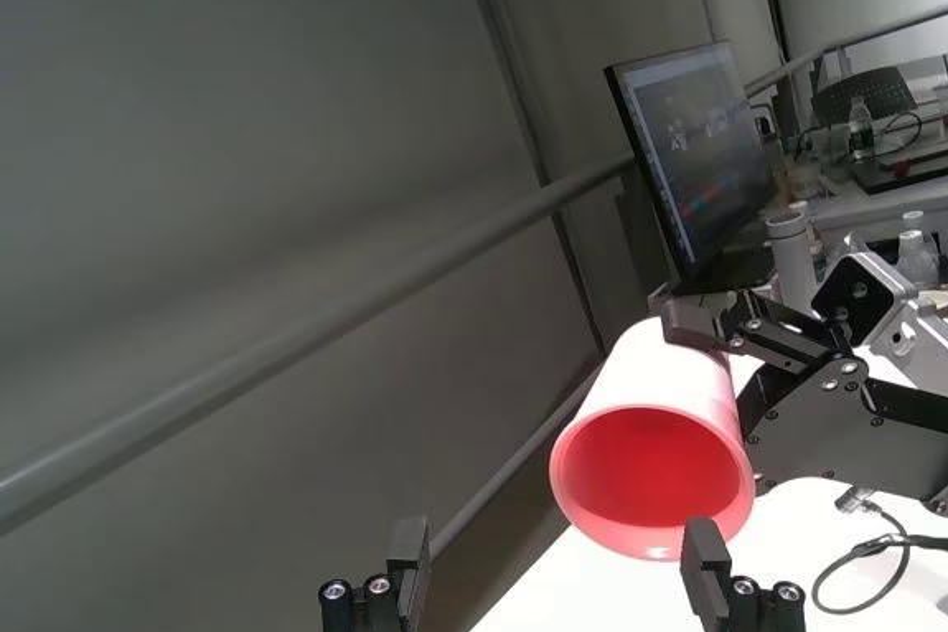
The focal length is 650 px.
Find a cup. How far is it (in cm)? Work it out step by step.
Pixel: (650, 456)
Endpoints: (610, 546), (725, 359)
Apparent size = sqrt((725 - 610)^2 + (546 - 359)^2) = 220 px
Actual size: about 8.4 cm
Depth = focal length * actual size / apparent size = 650 * 8.4 / 220 = 24.8 cm
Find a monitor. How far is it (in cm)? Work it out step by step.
Pixel: (683, 104)
Endpoints: (665, 55), (731, 236)
Apparent size = sqrt((731 - 665)^2 + (236 - 55)^2) = 193 px
Actual size: about 35.8 cm
Depth = focal length * actual size / apparent size = 650 * 35.8 / 193 = 120.6 cm
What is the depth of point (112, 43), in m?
0.784
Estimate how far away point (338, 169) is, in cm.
103.5
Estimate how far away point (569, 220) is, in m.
1.545
